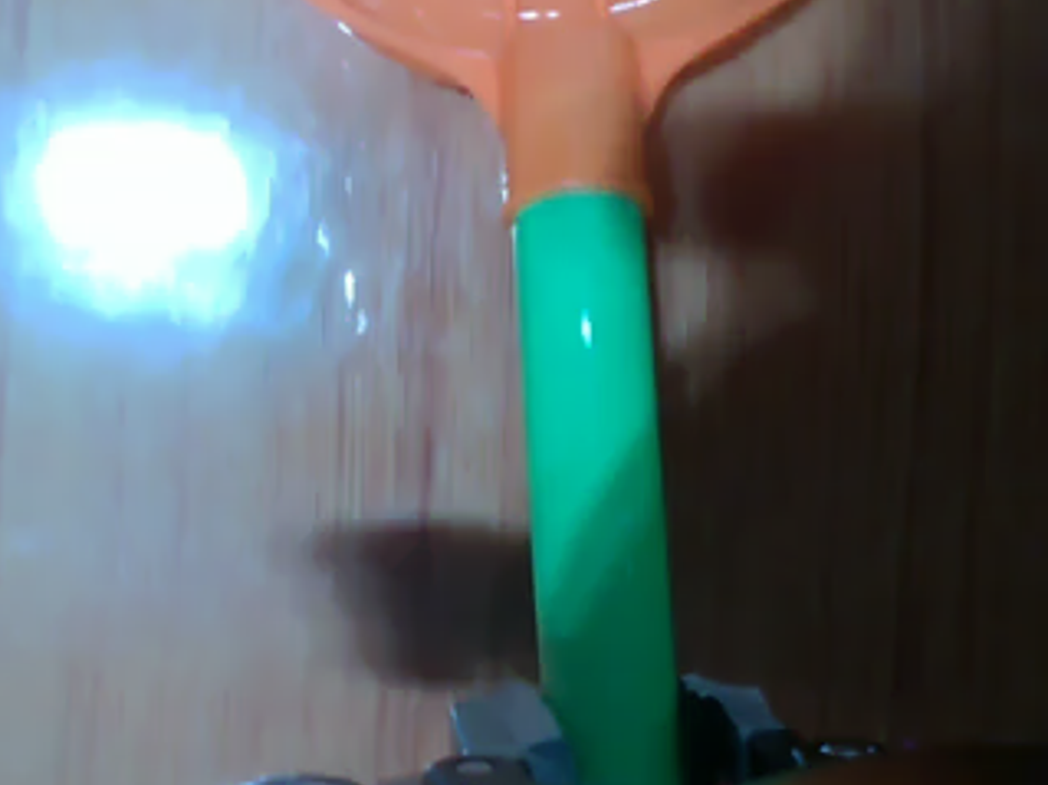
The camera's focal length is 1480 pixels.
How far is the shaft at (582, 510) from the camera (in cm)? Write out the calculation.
Real size ≈ 1.6 cm
Edges: (531, 514), (662, 506)
Size in the image = √((662 − 531)² + (514 − 506)²) = 131 px
Depth = focal length × real size ÷ size in the image = 1480 × 1.6 ÷ 131 = 18.1 cm
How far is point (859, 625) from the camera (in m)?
0.279
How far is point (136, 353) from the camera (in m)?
0.277
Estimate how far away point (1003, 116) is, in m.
0.264
